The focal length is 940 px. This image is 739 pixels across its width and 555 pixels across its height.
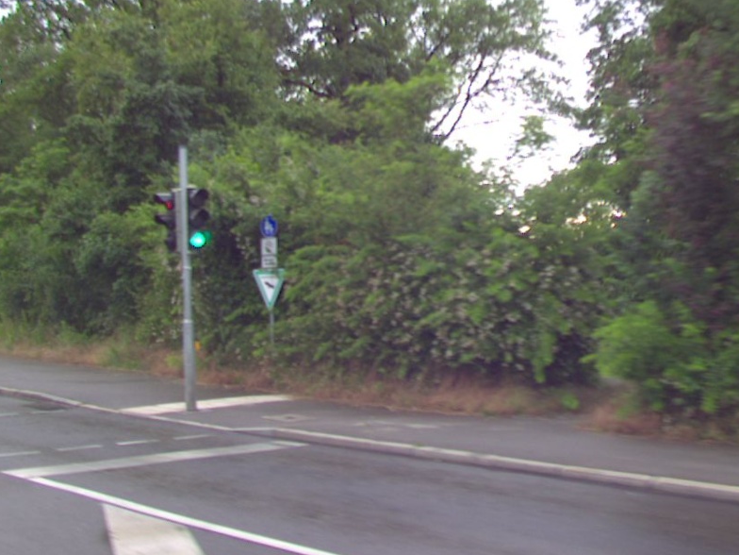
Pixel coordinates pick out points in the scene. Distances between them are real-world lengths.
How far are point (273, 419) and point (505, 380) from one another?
3.37 metres

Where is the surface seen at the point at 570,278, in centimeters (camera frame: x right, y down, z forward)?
(299, 2, 1383)

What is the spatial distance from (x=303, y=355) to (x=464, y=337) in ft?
14.1

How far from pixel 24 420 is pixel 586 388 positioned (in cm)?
810

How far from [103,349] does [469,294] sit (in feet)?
50.4

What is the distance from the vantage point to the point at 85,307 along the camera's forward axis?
3184 cm

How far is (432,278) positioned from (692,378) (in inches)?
207

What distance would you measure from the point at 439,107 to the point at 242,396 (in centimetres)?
569

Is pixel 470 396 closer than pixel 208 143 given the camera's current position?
Yes

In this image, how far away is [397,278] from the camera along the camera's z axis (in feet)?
47.5

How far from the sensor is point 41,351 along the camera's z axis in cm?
2668

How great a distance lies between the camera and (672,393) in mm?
10755

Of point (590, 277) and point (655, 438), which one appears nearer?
point (655, 438)

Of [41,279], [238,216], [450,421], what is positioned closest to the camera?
[450,421]

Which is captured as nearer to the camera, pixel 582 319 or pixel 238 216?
pixel 582 319

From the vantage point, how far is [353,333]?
1566cm

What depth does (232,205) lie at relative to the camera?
59.0ft

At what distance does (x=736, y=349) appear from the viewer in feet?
33.6

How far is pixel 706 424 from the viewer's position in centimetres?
1042

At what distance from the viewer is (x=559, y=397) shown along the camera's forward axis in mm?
13084

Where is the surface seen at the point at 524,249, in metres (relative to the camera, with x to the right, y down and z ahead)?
(2.35, -0.40, 14.08)

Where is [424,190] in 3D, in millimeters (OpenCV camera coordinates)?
(928, -1400, 15511)

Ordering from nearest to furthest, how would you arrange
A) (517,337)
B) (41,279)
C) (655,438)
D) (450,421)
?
(655,438) < (450,421) < (517,337) < (41,279)
